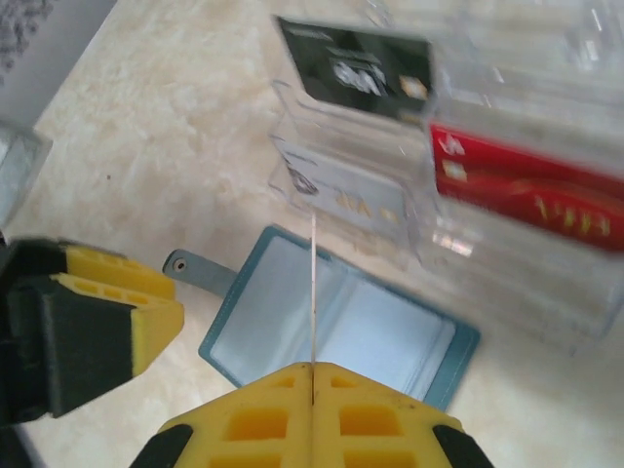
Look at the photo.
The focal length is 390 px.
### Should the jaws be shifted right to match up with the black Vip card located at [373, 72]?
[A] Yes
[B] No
A

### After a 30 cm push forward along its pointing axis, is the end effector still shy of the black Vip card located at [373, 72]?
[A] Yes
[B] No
B

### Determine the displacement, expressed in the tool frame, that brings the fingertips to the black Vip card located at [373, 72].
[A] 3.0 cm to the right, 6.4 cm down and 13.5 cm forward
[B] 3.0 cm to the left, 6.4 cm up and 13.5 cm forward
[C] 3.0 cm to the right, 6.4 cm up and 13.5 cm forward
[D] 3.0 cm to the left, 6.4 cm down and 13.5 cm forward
C

